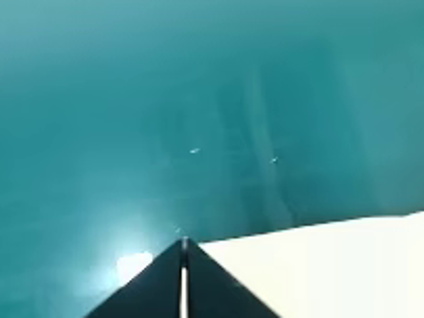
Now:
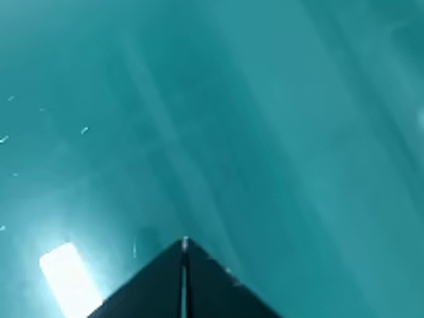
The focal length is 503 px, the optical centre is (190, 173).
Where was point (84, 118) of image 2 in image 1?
[280, 151]
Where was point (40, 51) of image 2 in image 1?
[253, 80]
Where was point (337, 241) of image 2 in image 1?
out of view
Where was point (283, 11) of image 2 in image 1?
out of view
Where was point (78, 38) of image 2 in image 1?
[290, 76]
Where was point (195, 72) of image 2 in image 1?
[397, 133]
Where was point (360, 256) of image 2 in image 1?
out of view
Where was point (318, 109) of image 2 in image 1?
out of view
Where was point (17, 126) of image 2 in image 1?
[216, 143]
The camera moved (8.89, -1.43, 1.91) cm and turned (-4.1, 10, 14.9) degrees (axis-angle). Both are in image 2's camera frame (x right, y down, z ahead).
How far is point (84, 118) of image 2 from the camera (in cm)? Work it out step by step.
Same point in image 1: (280, 151)
Lens distortion: small
Corrected for the turn = (280, 151) rotated by (4.1, -10, -14.9) degrees = (179, 105)
Shift in x = 179 − 84 = 95 px
Pixels from centre = 179 − 190 = -11 px
Depth = (focal length × move right − pixels from centre × move ahead) / shift = (503 × 8.89 − (-11) × 1.91) / 95 = (4471.67 − (-21.01)) / 95 = 4492.68 / 95 = 47.3 cm
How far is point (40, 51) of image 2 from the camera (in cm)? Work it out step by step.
Same point in image 1: (253, 80)
Lens distortion: small
Corrected for the turn = (253, 80) rotated by (4.1, -10, -14.9) degrees = (135, 41)
Shift in x = 135 − 40 = 95 px
Pixels from centre = 135 − 190 = -55 px
Depth = (focal length × move right − pixels from centre × move ahead) / shift = (503 × 8.89 − (-55) × 1.91) / 95 = (4471.67 − (-105.05)) / 95 = 4576.72 / 95 = 48.2 cm
